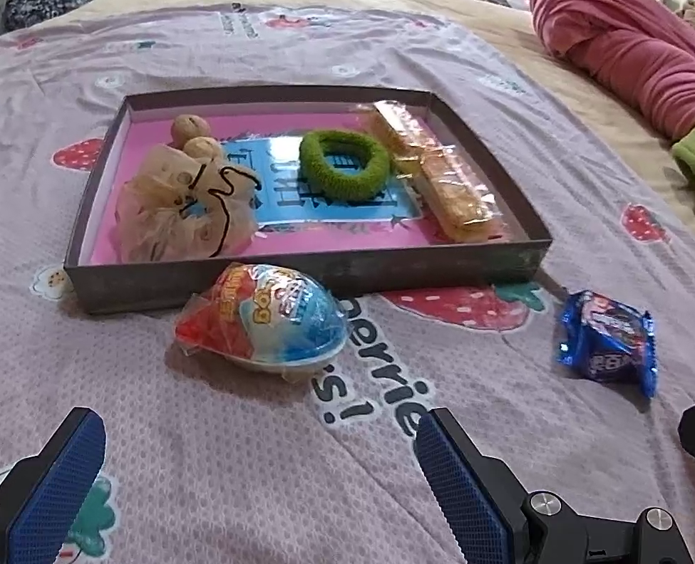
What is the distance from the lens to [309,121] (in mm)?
389

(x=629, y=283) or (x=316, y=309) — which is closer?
(x=316, y=309)

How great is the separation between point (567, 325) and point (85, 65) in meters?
0.59

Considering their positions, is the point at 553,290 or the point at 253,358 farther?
the point at 553,290

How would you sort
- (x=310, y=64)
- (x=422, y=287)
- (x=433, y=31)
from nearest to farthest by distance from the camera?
(x=422, y=287) → (x=310, y=64) → (x=433, y=31)

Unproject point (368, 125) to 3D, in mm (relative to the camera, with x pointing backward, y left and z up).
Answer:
(-372, -22, 137)

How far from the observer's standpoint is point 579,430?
19.8 centimetres

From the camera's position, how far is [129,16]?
63.1cm

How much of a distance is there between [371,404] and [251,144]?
242 millimetres

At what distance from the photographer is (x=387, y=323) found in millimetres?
244

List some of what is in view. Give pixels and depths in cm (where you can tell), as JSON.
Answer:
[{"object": "beige scrunchie", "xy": [179, 211], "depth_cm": 23.9}, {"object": "pink strawberry-print sheet", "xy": [201, 518], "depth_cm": 14.9}, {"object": "green hair ring", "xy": [343, 162]}, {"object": "blue cookie packet", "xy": [607, 340], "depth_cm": 22.2}, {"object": "shallow dark box", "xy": [414, 265], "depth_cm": 25.3}]

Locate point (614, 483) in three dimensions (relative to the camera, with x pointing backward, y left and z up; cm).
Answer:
(-17.8, -14.2, -9.8)

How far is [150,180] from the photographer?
0.770 ft

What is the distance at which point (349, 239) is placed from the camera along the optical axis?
0.28 m

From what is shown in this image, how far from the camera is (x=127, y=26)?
22.64 inches

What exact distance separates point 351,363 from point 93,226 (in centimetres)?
18.2

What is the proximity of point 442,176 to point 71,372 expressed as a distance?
26.0 cm

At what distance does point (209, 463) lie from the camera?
0.17 metres
